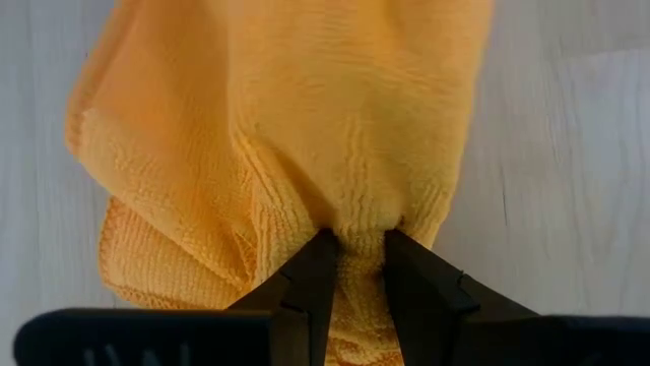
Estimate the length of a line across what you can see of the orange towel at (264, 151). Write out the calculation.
Real span: about 12.1 cm
Edge pixels: (69, 112), (453, 190)
Span in the image = sqrt((453 - 69)^2 + (190 - 112)^2) = 392 px
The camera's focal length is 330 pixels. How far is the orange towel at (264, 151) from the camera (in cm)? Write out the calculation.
Depth = focal length * real span / span in the image = 330 * 12.1 / 392 = 10.2 cm
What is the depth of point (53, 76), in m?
0.107
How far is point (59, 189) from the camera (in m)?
0.108
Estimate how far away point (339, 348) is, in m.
0.097
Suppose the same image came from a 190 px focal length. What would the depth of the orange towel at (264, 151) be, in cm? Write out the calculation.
Depth = focal length * real span / span in the image = 190 * 12.1 / 392 = 5.9 cm
